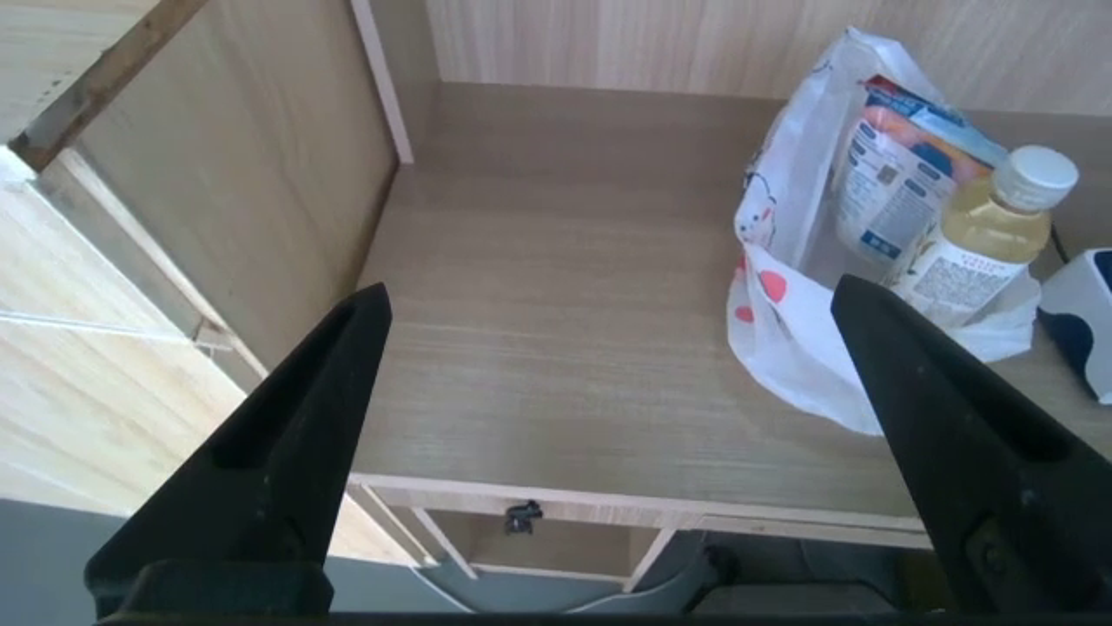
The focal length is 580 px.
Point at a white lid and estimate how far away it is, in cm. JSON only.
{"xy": [1036, 174], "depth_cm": 34.0}
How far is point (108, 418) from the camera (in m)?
0.50
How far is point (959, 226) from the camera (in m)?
0.38
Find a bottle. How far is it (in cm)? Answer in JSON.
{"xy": [979, 244], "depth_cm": 37.2}
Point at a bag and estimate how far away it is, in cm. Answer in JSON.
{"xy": [786, 338], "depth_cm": 42.6}
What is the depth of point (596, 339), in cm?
47.9
